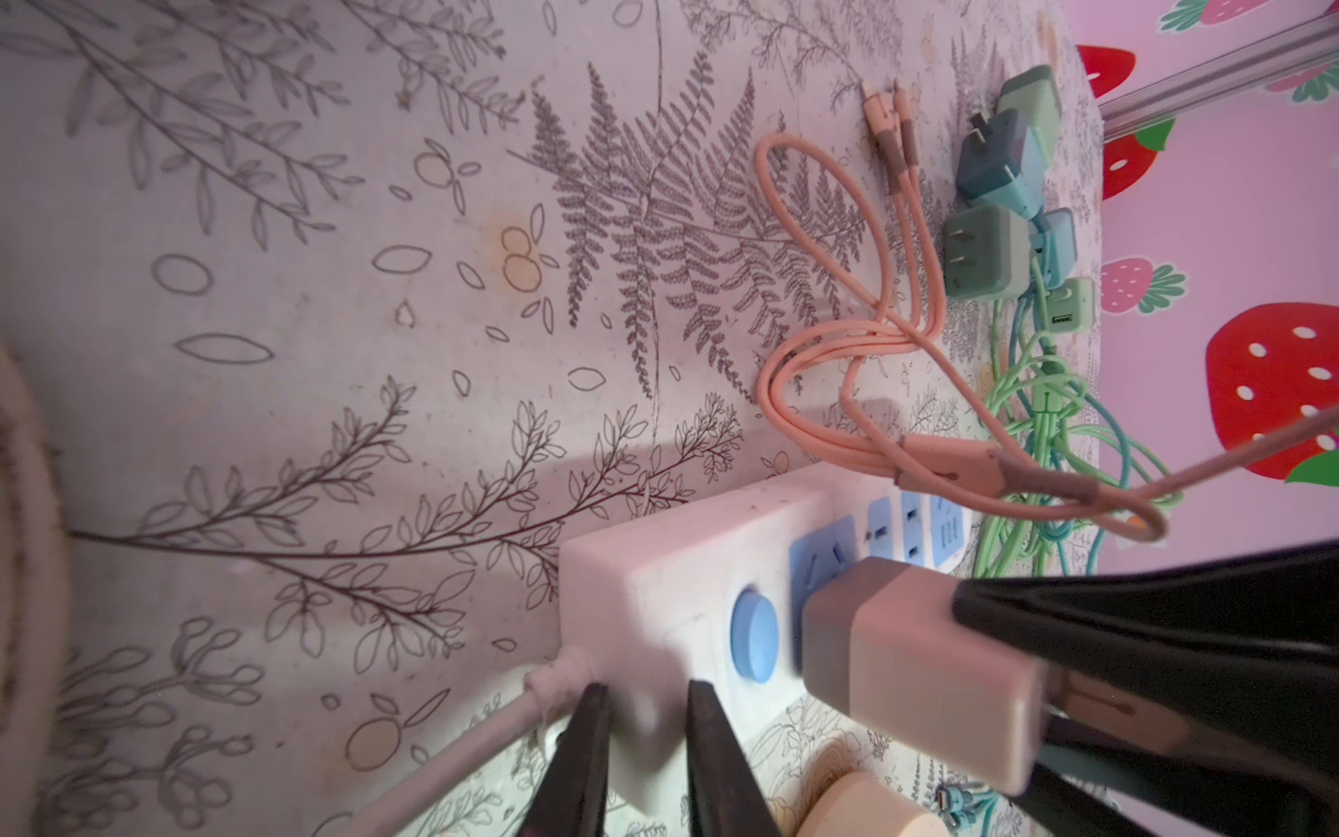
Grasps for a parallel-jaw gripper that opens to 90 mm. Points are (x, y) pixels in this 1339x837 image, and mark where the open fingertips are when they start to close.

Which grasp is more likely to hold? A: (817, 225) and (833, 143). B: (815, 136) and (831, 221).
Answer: A

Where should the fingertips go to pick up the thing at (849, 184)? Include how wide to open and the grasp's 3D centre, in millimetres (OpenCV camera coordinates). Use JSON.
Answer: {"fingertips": [[809, 221], [840, 149]], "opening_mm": 38, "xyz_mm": [67, -91, 178]}

